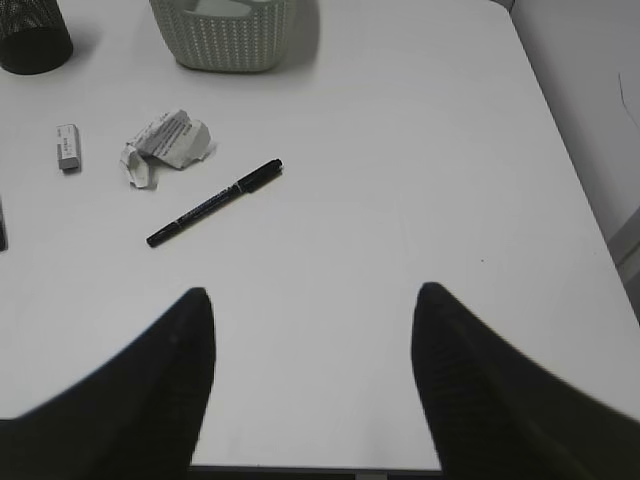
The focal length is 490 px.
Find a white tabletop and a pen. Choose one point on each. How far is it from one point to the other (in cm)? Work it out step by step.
White tabletop: pixel (420, 180), depth ≈ 45.9 cm
Pen: pixel (215, 203), depth ≈ 42.2 cm
Gap across the image ≈ 18.5 cm
Depth gap = 45.9 − 42.2 = 3.7 cm
Distance = √(gap across the image² + depth gap²) = √(18.5² + 3.7²) = 18.9 cm
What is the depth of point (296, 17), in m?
0.617
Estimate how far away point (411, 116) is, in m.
0.514
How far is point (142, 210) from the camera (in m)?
0.421
